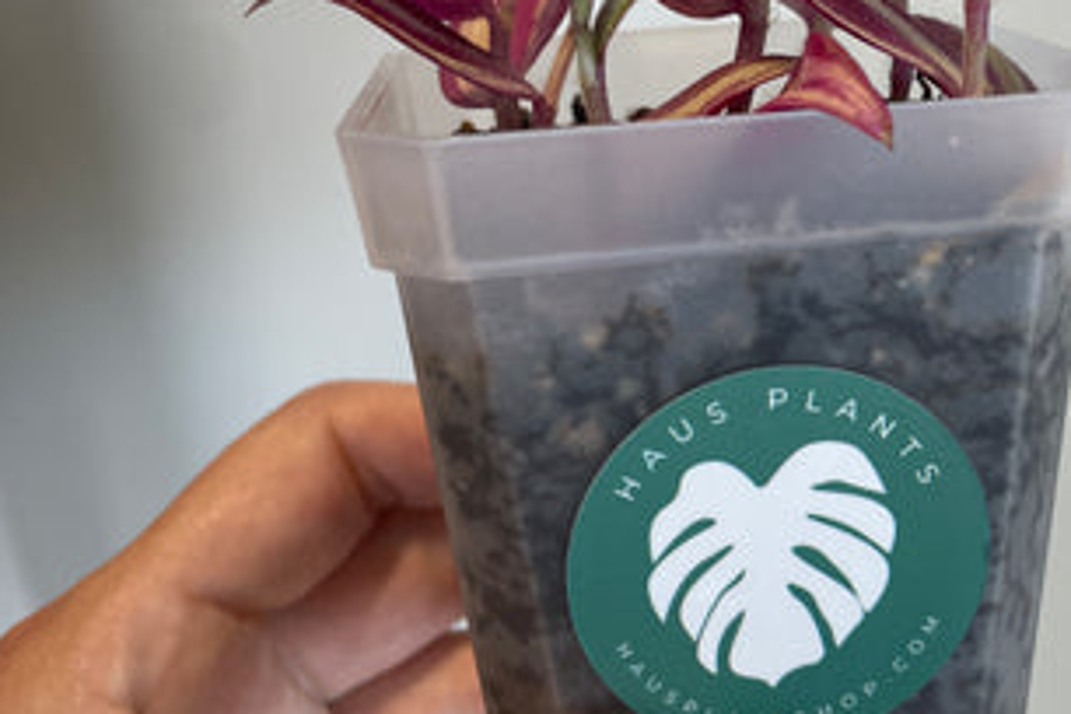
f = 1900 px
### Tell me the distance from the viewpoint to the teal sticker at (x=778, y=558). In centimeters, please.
20.4 cm.

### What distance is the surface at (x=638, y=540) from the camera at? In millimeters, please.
201 mm.

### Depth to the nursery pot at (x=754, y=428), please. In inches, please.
7.9 in.

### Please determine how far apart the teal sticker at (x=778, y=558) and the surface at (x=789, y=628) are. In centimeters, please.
0.9 cm.

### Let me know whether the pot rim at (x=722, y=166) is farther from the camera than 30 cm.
No.

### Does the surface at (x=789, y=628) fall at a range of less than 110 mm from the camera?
No.

